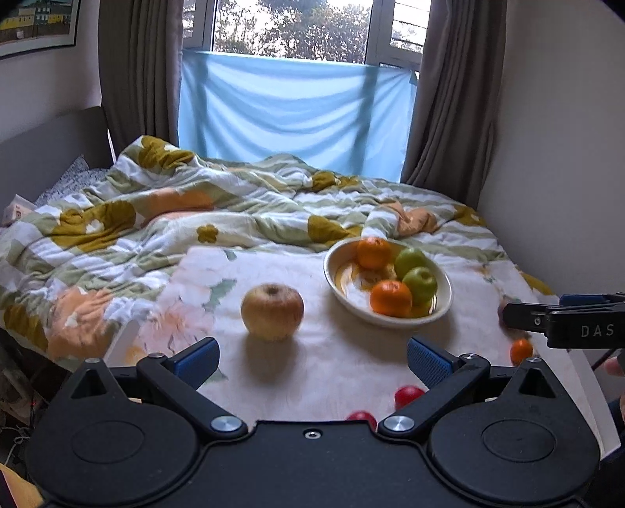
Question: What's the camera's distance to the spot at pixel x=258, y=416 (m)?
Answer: 0.253 meters

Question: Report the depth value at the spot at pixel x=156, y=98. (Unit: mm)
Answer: 1196 millimeters

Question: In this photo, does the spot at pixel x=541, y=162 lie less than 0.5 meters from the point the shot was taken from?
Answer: Nope

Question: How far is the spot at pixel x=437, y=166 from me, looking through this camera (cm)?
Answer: 142.6 centimeters

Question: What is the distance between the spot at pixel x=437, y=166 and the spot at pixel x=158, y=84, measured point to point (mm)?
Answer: 1518 millimeters

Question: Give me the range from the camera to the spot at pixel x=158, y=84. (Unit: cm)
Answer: 115.4 centimeters

